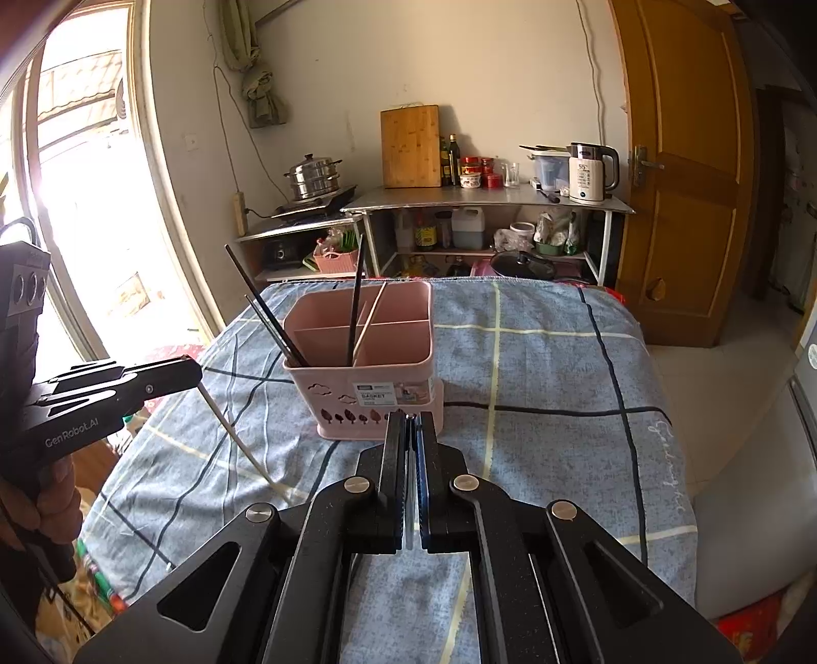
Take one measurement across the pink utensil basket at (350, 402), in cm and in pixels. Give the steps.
Actual size ≈ 14.3 cm
Edges: (288, 372), (433, 355)
Size in the image = √((433 − 288)² + (372 − 355)²) = 146 px
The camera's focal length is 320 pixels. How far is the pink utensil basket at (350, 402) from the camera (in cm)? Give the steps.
Depth = focal length × actual size / size in the image = 320 × 14.3 / 146 = 31.3 cm
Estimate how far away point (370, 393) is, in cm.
29.8
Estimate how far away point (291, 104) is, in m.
1.338
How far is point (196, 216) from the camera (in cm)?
116.0
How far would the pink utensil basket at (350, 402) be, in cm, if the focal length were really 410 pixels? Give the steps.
Depth = focal length × actual size / size in the image = 410 × 14.3 / 146 = 40.2 cm
